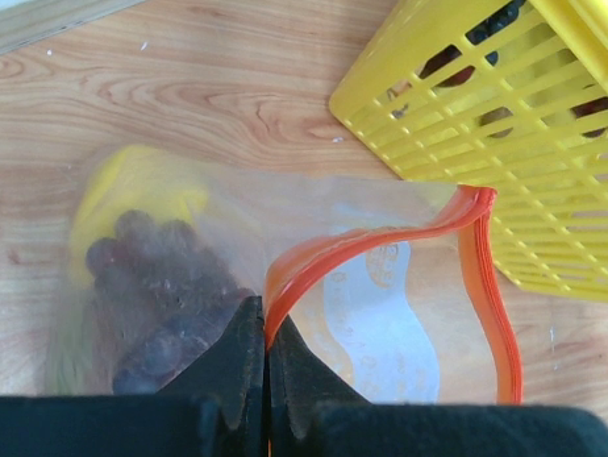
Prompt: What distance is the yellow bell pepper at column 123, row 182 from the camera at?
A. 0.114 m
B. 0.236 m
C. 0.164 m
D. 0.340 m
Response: D.

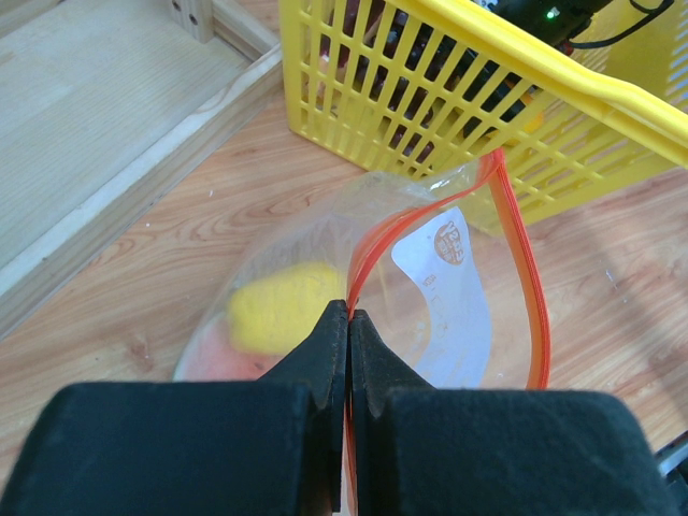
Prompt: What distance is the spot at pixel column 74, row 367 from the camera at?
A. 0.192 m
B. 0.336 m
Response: B.

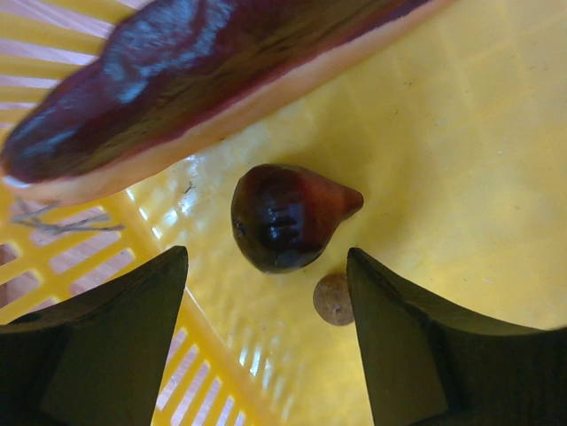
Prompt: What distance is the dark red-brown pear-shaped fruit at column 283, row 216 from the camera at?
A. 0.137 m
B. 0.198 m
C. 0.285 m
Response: A.

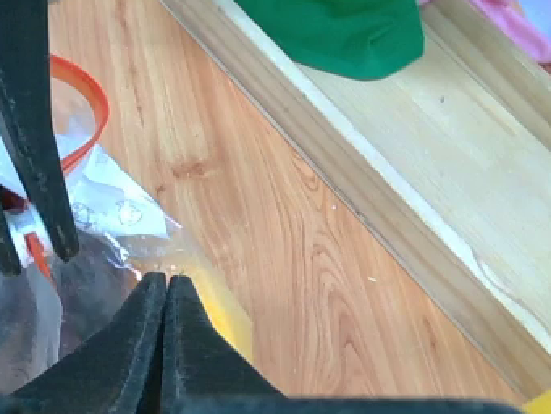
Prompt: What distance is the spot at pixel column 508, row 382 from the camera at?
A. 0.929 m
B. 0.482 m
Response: B.

